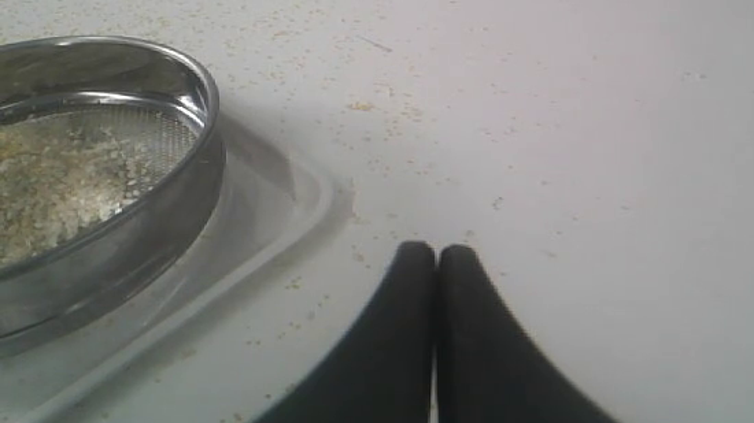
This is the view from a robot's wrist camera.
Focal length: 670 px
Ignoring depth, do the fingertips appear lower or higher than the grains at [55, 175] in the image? The fingertips are lower in the image.
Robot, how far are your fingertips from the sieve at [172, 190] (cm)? About 20.8 centimetres straight-line.
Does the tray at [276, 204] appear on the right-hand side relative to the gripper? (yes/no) no
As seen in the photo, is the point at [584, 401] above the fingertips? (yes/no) No.
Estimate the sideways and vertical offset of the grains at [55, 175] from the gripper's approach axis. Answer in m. Go 0.187 metres left and 0.076 metres down.
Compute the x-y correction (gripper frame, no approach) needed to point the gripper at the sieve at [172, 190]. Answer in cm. Move 11.2 centimetres left and 6.2 centimetres down.
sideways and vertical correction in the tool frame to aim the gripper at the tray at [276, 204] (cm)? It's 7.9 centimetres left and 9.3 centimetres down.
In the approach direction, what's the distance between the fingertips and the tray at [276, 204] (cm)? Roughly 20.9 centimetres.
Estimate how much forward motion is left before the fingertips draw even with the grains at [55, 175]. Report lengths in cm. 20.8 centimetres or so.
